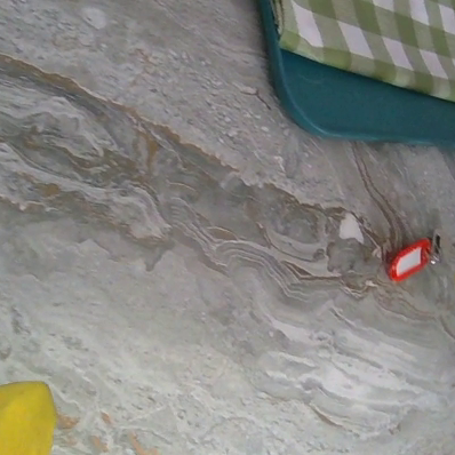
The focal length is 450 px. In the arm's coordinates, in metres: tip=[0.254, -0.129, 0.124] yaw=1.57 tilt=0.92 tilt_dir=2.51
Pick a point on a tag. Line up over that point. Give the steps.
Tag: at (412, 260)
Going straight down, the gripper lands at: (106, 381)
Error right in the picture ≈ 0.197 m
Error up in the picture ≈ 0.073 m
Picture right, in the arm's axes = (cos(yaw), sin(yaw)) = (cos(1.57), sin(1.57)) = (0.001, 1.000)
Picture up, in the arm's axes = (-sin(yaw), cos(yaw)) = (-1.000, 0.001)
Move = error right * picture right + error up * picture up = 0.197 * (0.001, 1.000) + 0.073 * (-1.000, 0.001) = (-0.073, 0.197) m
Goal = tip + move = (0.254, -0.129) + (-0.073, 0.197) = (0.181, 0.068) m
Distance to move = sqrt((-0.073)^2 + 0.197^2) = 0.210 m
Lined up already (within 0.02 m)? 0.210 >= 0.02, so no
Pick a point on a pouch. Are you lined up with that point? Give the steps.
Pouch: at (390, 21)
Going straight down, the gripper lands at: (106, 381)
Error right in the picture ≈ 0.181 m
Error up in the picture ≈ 0.251 m
Picture right, in the arm's axes = (cos(yaw), sin(yaw)) = (cos(1.57), sin(1.57)) = (0.001, 1.000)
Picture up, in the arm's axes = (-sin(yaw), cos(yaw)) = (-1.000, 0.001)
Move = error right * picture right + error up * picture up = 0.181 * (0.001, 1.000) + 0.251 * (-1.000, 0.001) = (-0.251, 0.181) m
Goal = tip + move = (0.254, -0.129) + (-0.251, 0.181) = (0.003, 0.052) m
Distance to move = sqrt((-0.251)^2 + 0.181^2) = 0.309 m
Lined up (within 0.02 m)? 0.309 >= 0.02, so no
